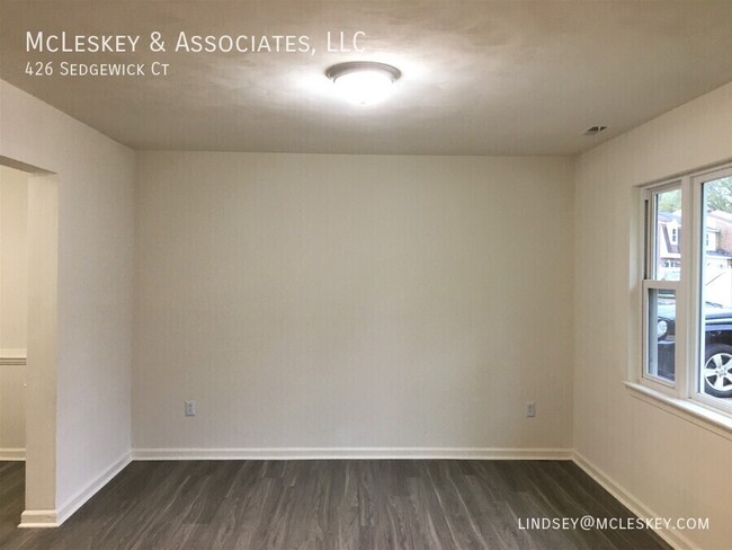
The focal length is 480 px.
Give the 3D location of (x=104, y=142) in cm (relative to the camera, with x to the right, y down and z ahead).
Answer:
(-188, -95, 347)

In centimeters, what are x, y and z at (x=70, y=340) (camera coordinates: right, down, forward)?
(-189, 42, 308)

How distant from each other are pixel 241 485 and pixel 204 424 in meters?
0.72

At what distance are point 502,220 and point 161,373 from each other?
3111mm

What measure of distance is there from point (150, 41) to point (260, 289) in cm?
226

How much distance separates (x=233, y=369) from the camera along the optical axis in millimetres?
3988

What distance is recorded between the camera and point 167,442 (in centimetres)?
397

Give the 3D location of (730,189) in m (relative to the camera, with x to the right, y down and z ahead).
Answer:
(1.91, -0.45, 2.53)

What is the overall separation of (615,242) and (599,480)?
1746mm

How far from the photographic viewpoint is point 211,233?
3.98m

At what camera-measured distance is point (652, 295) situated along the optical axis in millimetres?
3160

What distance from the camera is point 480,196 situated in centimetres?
406

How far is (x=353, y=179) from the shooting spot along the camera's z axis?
403 centimetres

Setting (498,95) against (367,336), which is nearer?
(498,95)

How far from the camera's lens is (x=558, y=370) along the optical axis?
4.06 metres

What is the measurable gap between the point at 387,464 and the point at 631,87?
10.1 ft

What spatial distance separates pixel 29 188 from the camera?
9.56ft

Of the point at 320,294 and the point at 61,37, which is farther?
the point at 320,294

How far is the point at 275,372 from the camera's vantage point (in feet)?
13.1

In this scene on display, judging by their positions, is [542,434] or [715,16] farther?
[542,434]

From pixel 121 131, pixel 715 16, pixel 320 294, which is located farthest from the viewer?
pixel 320 294

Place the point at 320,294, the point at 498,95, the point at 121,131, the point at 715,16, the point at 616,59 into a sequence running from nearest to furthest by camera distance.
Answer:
the point at 715,16 → the point at 616,59 → the point at 498,95 → the point at 121,131 → the point at 320,294

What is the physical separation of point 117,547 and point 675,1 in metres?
3.64
